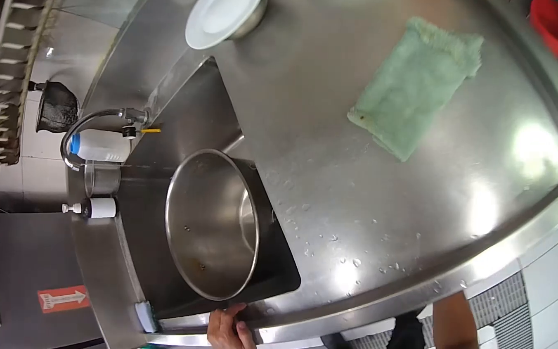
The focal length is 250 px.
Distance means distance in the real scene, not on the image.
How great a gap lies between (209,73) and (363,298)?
0.567m

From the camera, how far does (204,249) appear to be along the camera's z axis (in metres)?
0.742

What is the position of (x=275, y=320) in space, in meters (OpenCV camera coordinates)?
(-0.007, 0.249, 0.383)

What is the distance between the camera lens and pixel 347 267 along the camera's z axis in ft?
1.069

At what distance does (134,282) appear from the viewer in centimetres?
70.5

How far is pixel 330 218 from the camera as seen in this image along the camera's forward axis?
344 mm

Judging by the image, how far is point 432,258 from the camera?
266 millimetres

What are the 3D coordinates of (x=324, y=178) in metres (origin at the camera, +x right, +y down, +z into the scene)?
(0.064, 0.006, 0.350)

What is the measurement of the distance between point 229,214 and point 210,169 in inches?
6.47

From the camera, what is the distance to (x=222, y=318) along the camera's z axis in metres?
0.388

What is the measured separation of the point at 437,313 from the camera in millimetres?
340

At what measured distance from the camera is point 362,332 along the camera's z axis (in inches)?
40.41

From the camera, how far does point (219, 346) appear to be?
37.3cm

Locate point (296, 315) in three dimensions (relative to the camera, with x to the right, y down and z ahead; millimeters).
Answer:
(27, 228, 365)

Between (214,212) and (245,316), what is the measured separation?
1.468 ft
